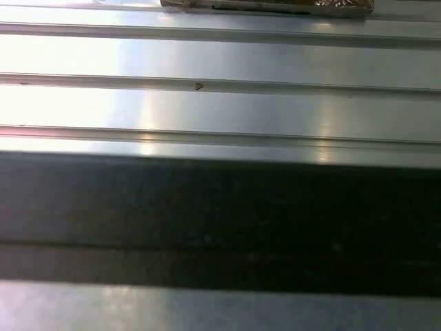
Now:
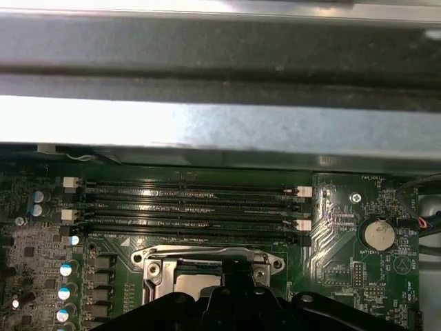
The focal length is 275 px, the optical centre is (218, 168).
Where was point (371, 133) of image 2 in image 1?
out of view
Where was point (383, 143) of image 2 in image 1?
out of view
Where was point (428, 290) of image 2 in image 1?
out of view
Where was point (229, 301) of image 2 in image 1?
out of view
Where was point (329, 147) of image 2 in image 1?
out of view
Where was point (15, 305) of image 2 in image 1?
out of view
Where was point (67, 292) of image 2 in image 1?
out of view
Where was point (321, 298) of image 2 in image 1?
out of view
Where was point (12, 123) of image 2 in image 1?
out of view
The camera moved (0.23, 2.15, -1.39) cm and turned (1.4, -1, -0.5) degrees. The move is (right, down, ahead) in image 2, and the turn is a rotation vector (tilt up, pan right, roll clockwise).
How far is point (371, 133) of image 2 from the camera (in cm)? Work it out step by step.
Same point in image 1: out of view, so can't triangulate
Depth ≈ 3.9 cm
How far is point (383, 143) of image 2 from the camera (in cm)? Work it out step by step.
Same point in image 1: out of view, so can't triangulate
Depth ≈ 3.9 cm
